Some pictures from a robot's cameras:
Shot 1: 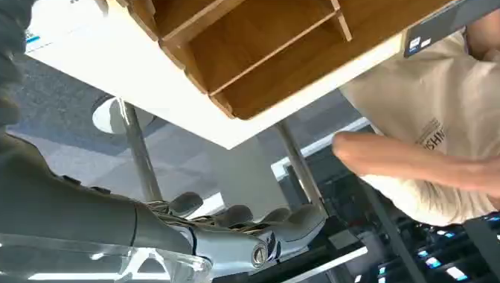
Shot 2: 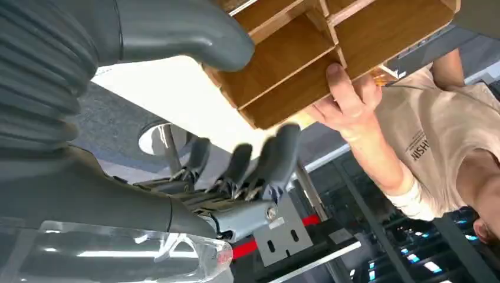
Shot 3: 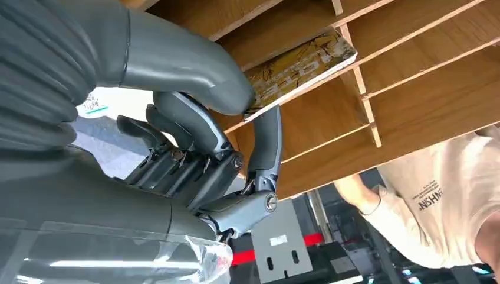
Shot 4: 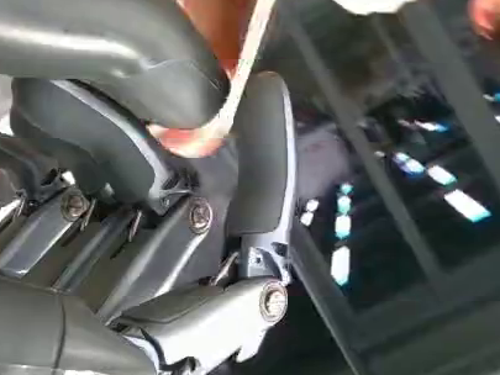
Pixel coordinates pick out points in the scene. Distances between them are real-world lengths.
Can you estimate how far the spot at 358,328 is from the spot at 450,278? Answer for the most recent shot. 0.640 m
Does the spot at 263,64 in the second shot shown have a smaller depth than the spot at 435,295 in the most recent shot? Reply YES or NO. YES
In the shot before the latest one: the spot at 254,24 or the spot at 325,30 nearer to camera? The spot at 325,30
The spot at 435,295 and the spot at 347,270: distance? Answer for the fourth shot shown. 0.537 m
